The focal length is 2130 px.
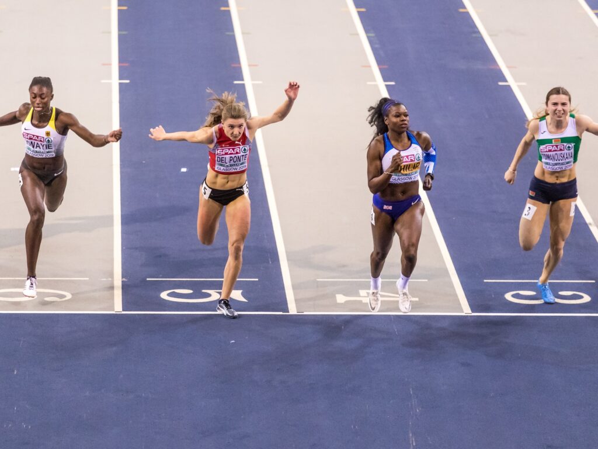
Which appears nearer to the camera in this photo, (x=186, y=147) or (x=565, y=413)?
(x=565, y=413)

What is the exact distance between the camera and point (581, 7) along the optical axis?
36.1 metres

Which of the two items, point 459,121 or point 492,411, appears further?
point 459,121

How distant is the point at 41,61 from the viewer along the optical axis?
30766 mm

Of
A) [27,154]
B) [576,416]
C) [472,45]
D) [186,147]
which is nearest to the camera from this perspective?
[576,416]

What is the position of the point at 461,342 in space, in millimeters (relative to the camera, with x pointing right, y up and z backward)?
(1466, -1064, -19234)

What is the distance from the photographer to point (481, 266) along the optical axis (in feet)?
73.8

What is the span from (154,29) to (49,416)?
17.7 metres

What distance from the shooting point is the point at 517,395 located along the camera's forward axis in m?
17.2

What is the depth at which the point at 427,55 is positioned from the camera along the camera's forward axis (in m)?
32.3

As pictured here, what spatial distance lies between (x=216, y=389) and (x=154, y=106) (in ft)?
39.8

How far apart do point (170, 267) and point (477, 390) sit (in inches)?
215

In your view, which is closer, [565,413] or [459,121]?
[565,413]

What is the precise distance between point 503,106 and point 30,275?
1125 centimetres

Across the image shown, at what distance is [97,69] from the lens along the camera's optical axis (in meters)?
30.6

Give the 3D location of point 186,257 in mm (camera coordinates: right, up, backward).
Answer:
(-1189, -349, -22484)

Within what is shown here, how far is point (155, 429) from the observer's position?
1587 centimetres

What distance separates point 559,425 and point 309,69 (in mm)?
15432

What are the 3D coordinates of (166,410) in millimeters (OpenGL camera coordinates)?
(-1022, -1433, -16437)

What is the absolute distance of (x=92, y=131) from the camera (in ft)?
89.7

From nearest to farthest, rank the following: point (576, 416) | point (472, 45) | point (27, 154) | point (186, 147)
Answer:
point (576, 416)
point (27, 154)
point (186, 147)
point (472, 45)

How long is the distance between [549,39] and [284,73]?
515cm

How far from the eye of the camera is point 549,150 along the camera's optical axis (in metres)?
20.1
